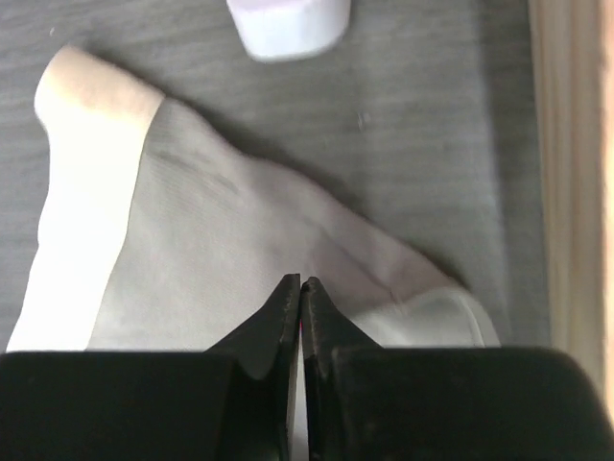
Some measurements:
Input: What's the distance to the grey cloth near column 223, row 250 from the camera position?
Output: I'd say 164 mm.
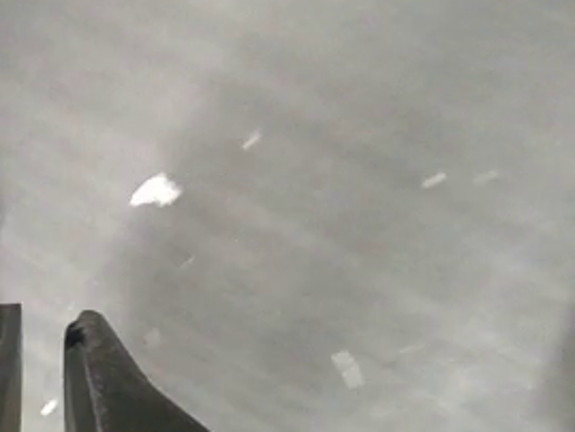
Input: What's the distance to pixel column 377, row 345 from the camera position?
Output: I'd say 238 mm.
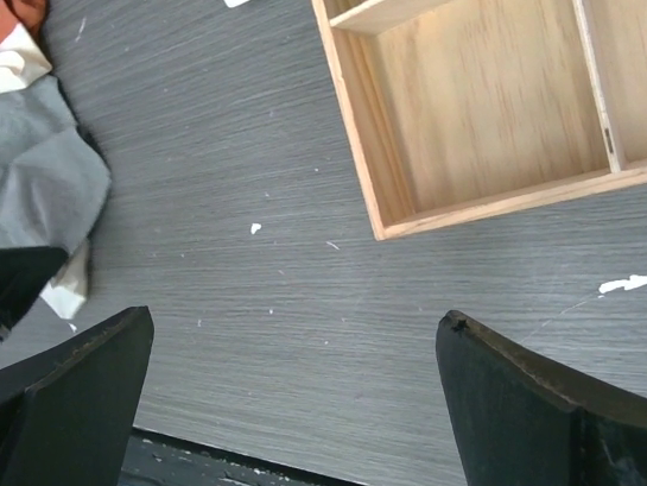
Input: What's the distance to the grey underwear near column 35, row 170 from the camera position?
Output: I'd say 461 mm.
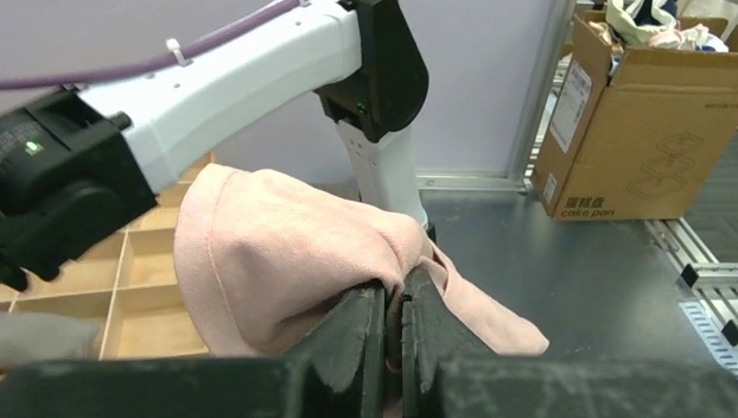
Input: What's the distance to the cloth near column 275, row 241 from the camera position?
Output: I'd say 122 mm.
